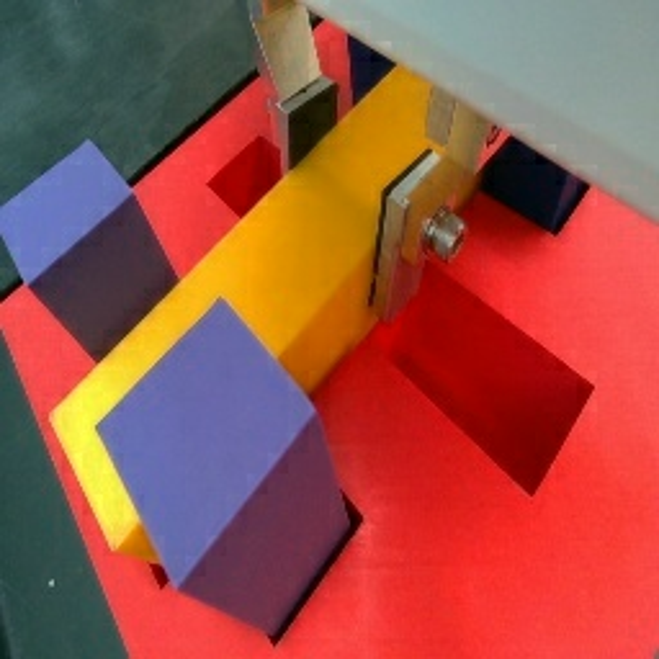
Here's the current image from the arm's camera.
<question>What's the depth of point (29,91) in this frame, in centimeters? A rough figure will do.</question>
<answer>Maybe 26 centimeters.</answer>
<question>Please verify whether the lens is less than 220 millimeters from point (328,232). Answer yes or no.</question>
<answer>yes</answer>
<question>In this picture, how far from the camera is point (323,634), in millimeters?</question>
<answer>102 millimeters, roughly.</answer>
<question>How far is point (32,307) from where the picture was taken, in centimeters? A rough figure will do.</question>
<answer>18 centimeters, roughly.</answer>
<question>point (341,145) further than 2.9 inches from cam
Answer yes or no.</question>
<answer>yes</answer>
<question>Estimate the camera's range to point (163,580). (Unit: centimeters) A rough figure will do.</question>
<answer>I'd say 12 centimeters.</answer>
